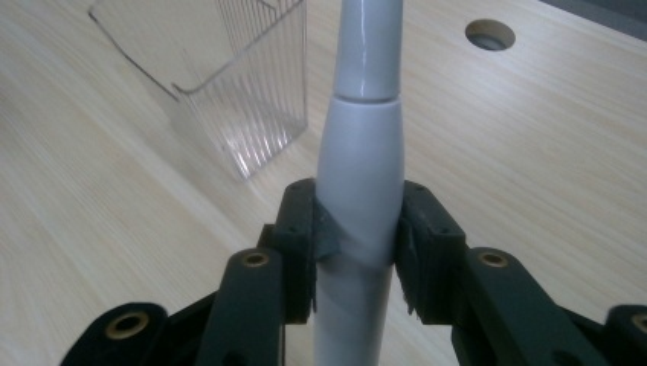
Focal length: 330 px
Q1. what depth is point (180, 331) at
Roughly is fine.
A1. Along the camera's viewing axis, point (180, 331) is 6 centimeters out.

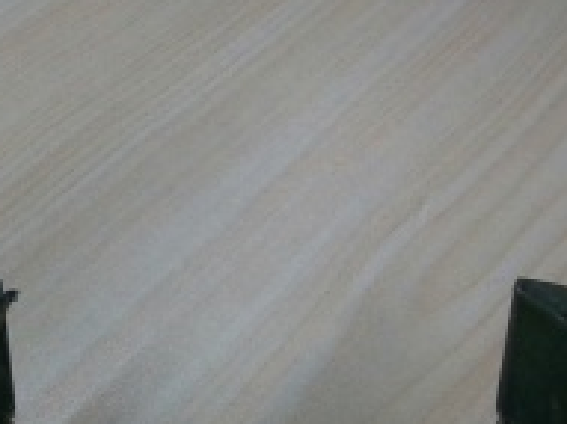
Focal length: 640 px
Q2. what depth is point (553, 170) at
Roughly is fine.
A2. Along the camera's viewing axis, point (553, 170) is 16 centimeters out.

